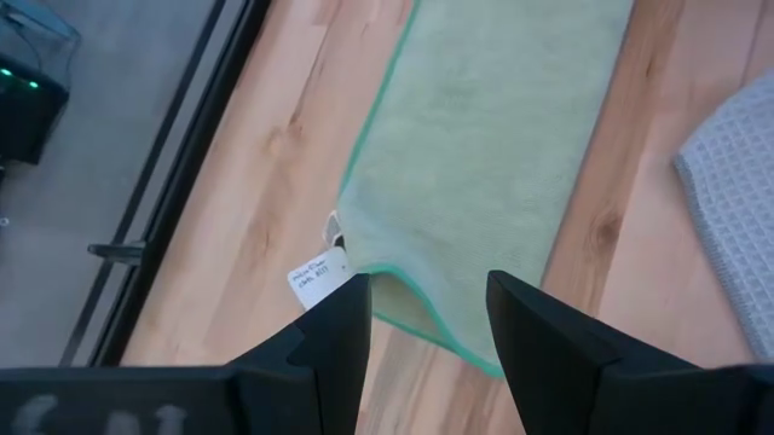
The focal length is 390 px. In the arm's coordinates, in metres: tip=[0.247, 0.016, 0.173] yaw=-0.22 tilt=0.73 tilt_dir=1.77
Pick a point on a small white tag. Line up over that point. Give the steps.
Small white tag: pixel (317, 277)
Spot straight below the gripper: (495, 323)
Offset right in the image ~ -0.133 m
Offset up in the image ~ 0.037 m
Image right, in the arm's axes = (cos(yaw), sin(yaw)) = (cos(-0.22), sin(-0.22)) = (0.976, -0.218)
Image up, in the arm's axes = (-sin(yaw), cos(yaw)) = (0.218, 0.976)
Move = offset right * image right + offset up * image up = -0.133 * (0.976, -0.218) + 0.037 * (0.218, 0.976) = (-0.122, 0.065) m
Goal = tip + move = (0.247, 0.016) + (-0.122, 0.065) = (0.125, 0.081) m
Length of the move = sqrt((-0.122)**2 + 0.065**2) = 0.138 m
Already lined up (within 0.02 m)? 0.138 >= 0.02, so no
